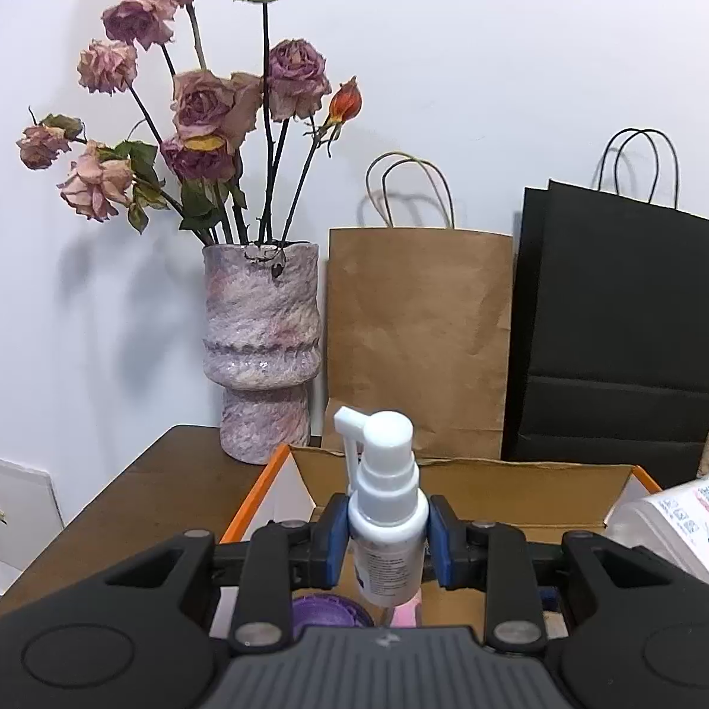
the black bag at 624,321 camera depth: 41 cm
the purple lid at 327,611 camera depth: 26 cm
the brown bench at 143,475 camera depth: 43 cm
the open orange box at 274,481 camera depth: 33 cm
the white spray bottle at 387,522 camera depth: 13 cm
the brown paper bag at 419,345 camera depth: 47 cm
